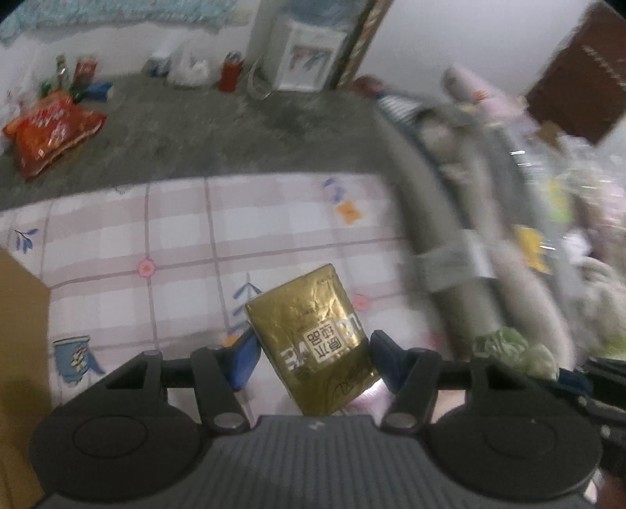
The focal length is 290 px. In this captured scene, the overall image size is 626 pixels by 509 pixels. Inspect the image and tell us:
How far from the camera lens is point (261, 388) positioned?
24.1cm

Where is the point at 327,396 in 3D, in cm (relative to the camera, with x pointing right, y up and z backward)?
(0.5, -5.2, -11.3)

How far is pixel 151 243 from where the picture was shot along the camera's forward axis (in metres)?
0.263

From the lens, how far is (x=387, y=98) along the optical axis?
41.2 centimetres

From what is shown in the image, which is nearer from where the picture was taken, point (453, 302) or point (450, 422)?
point (450, 422)

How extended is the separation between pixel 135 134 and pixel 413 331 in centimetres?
107.0

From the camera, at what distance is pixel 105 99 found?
85.9 cm

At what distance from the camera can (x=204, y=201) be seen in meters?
0.299

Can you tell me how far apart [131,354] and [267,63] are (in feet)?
4.773

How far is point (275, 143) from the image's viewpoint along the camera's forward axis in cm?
99.3

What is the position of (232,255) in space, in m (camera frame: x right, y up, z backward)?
(-0.084, 0.014, -0.286)

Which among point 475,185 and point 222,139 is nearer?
point 475,185

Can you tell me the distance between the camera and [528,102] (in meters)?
1.681

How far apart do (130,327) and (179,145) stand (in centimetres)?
84.8

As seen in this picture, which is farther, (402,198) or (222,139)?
(222,139)

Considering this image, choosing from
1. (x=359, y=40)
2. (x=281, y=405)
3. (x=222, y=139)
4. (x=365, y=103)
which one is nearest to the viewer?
(x=281, y=405)

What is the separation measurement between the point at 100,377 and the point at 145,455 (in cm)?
22.3

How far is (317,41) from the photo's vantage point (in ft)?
3.319

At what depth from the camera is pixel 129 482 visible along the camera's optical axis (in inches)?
1.44

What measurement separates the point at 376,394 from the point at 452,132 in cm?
33.8

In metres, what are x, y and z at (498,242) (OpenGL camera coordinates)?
(0.205, 0.031, -0.283)

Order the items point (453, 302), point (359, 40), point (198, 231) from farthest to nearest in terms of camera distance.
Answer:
1. point (359, 40)
2. point (453, 302)
3. point (198, 231)

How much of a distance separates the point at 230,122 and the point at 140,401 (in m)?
1.130
